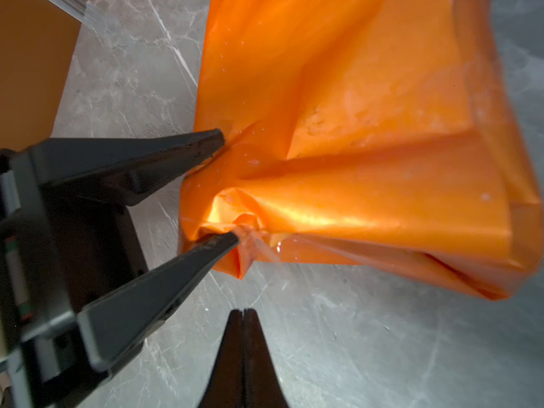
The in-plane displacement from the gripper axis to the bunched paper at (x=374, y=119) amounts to 45 millimeters right and 68 millimeters up.
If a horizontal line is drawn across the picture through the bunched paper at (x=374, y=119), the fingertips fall below it.
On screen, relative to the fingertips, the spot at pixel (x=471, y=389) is lower.
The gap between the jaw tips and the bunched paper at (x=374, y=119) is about 85 millimeters.
